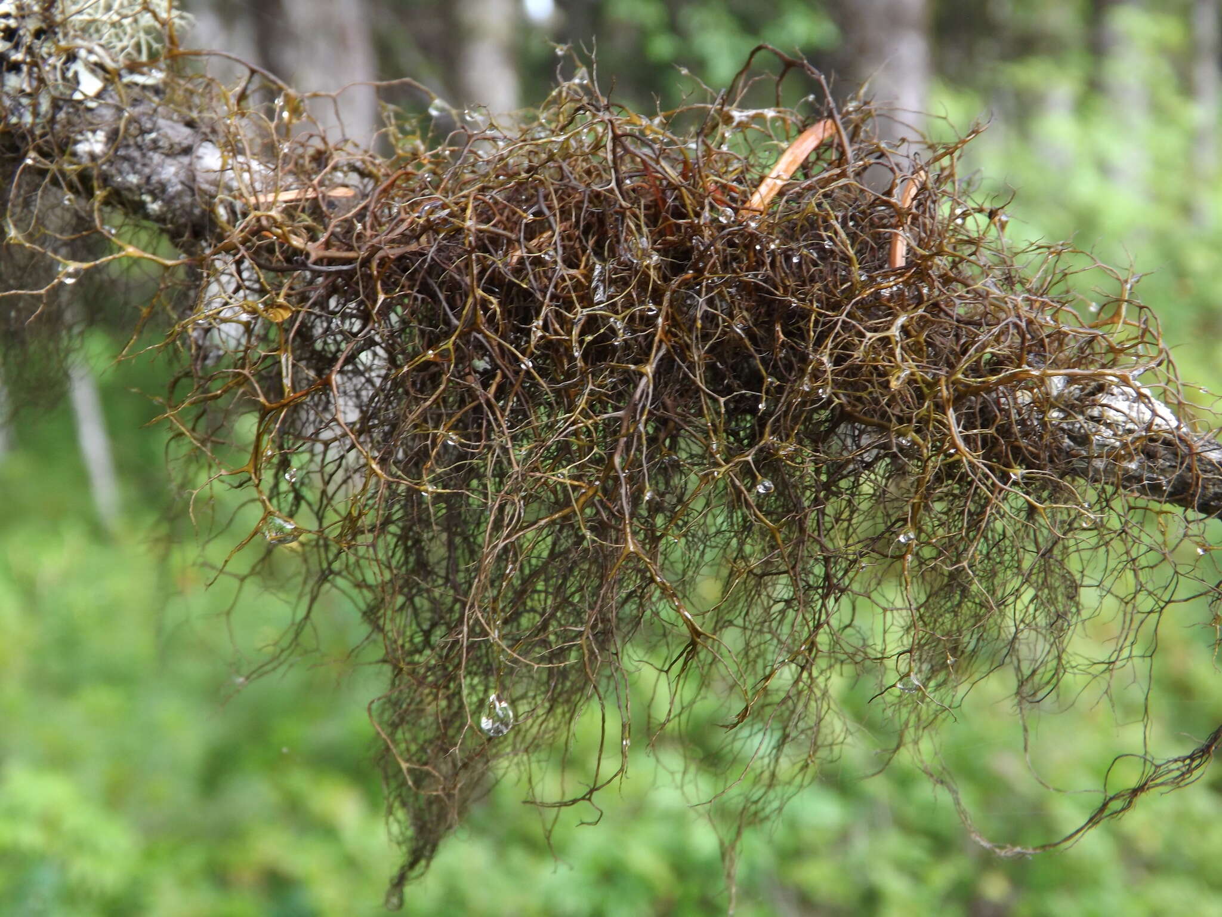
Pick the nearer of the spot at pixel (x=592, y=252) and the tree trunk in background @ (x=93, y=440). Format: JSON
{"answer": "spot at pixel (x=592, y=252)"}
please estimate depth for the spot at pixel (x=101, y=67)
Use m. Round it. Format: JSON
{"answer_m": 1.5}
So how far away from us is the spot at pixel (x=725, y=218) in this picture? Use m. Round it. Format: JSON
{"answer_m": 1.3}
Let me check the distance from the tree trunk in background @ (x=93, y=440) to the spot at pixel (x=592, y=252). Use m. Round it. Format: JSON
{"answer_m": 3.2}
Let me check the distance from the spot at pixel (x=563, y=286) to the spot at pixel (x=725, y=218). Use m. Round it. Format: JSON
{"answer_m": 0.2}
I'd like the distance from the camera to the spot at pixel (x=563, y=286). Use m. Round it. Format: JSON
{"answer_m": 1.3}
